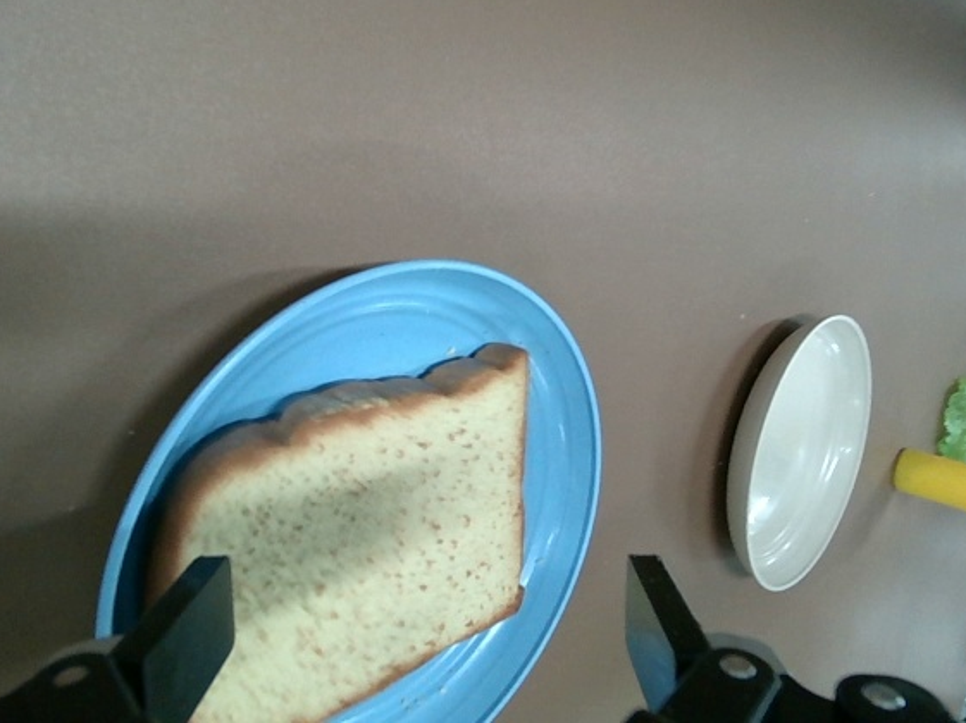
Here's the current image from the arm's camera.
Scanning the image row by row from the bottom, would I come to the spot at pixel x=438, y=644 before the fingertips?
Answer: Yes.
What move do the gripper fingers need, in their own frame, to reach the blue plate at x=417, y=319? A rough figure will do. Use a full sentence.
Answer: You'd move 0 in to the left, 2 in up and 3 in forward.
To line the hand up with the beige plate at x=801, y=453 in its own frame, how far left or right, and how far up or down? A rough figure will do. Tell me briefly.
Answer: Shift 10 in to the right and 3 in down.
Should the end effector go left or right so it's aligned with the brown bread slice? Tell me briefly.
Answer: Left, no doubt.
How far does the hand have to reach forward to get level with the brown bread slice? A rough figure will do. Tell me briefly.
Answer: 2 in forward.
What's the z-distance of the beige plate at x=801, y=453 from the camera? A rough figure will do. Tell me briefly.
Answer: The depth is 20 in.
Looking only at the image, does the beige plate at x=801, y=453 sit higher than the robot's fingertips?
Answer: Yes.
